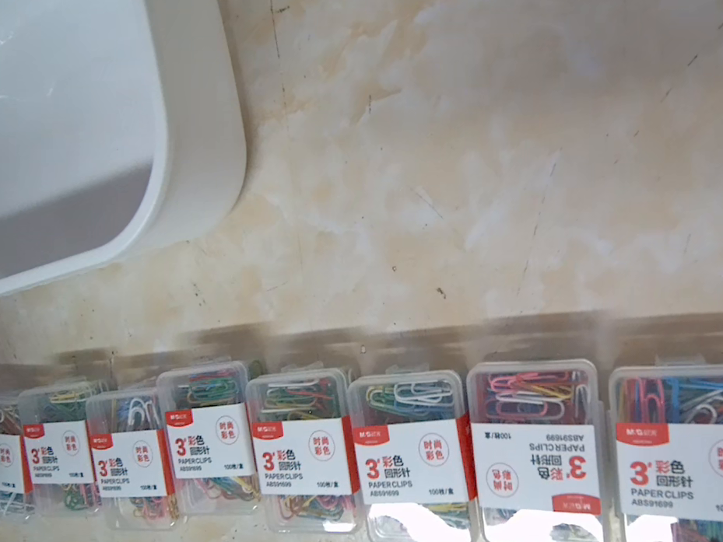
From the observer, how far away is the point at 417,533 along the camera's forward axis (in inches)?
8.68

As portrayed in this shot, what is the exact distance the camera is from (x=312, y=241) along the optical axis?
0.876 feet

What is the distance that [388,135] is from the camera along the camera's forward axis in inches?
9.63

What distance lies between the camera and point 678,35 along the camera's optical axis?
185mm

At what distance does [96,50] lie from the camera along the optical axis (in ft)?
1.073

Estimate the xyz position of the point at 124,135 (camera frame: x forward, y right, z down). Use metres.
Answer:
(0.321, -0.128, -0.069)

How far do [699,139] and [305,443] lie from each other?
0.203m

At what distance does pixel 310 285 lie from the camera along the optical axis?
0.269 m

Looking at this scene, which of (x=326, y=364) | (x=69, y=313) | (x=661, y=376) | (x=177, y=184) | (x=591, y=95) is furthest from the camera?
(x=69, y=313)

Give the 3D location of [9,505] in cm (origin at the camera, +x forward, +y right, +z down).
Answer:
(35.1, -20.8, 13.3)

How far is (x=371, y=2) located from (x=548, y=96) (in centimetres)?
9.2

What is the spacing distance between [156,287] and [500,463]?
21.5 cm

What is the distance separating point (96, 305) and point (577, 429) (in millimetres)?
285

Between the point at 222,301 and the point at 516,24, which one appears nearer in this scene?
the point at 516,24

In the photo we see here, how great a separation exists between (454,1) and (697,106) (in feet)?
0.357

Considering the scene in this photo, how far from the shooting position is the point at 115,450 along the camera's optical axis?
302mm

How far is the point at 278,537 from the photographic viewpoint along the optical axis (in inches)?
11.33

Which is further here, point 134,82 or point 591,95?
point 134,82

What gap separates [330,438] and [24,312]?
0.243 meters

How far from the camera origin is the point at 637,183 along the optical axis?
7.62 inches

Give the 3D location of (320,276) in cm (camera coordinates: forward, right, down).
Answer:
(26.6, -1.8, 0.3)

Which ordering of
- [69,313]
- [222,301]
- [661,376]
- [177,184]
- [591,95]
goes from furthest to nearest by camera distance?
[69,313] > [222,301] > [177,184] > [591,95] > [661,376]

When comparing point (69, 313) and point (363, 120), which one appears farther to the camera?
point (69, 313)
